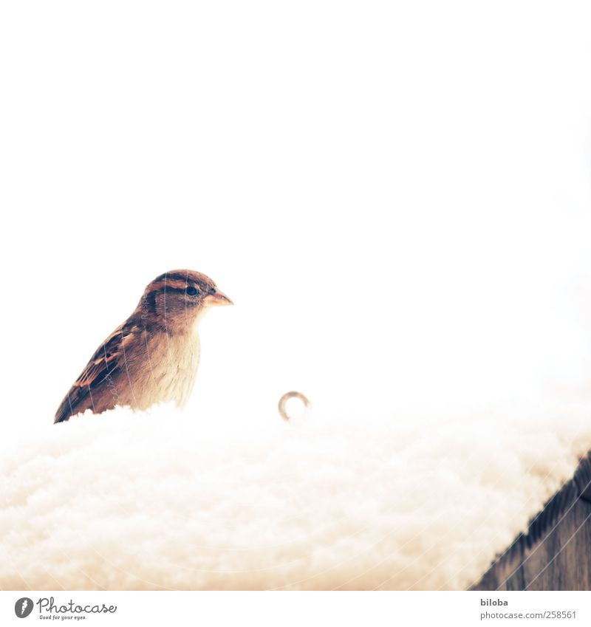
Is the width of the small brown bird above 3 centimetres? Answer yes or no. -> yes
